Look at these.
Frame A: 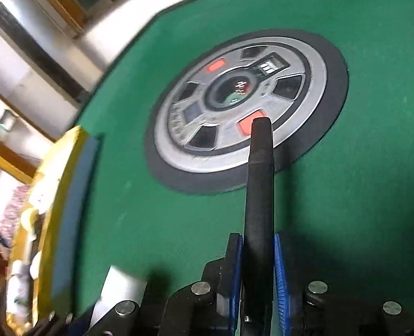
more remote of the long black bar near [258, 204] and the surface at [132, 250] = surface at [132, 250]
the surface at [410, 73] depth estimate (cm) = 14.1
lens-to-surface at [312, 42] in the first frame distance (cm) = 21.8
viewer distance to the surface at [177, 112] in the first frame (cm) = 26.6
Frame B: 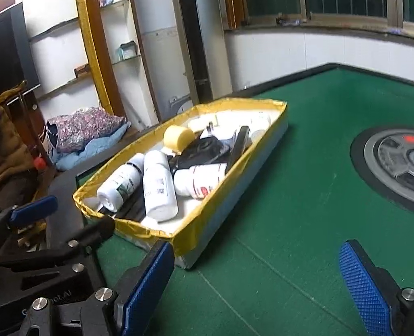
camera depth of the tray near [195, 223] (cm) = 18.1
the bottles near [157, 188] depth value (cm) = 23.8
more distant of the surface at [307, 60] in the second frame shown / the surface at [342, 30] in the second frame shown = surface at [307, 60] in the second frame shown
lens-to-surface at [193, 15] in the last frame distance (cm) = 149.6
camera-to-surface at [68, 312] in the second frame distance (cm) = 7.1
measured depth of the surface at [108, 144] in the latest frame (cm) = 144.7
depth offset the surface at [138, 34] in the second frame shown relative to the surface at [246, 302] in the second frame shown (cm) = 141.4
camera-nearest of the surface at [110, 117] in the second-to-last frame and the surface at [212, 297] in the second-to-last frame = surface at [212, 297] in the second-to-last frame
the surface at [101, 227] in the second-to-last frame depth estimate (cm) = 24.4
